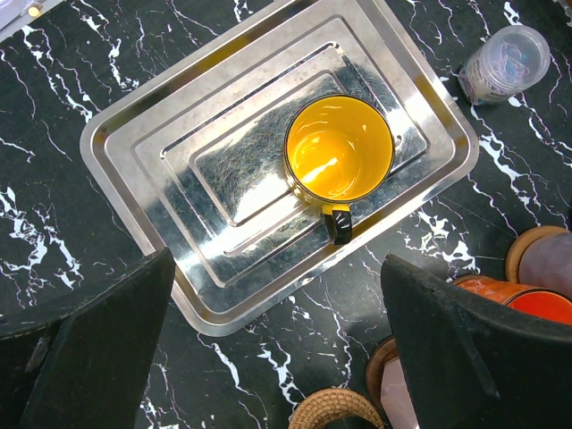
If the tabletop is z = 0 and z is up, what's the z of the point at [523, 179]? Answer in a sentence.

Measured up from the tabletop, the point at [523, 179] is at 0.000 m.

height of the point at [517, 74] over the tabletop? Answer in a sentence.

Relative to the tabletop, the height of the point at [517, 74] is 0.049 m.

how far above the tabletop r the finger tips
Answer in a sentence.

The tool tip's height over the tabletop is 0.211 m.

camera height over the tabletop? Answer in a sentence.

The lens's height over the tabletop is 0.361 m.

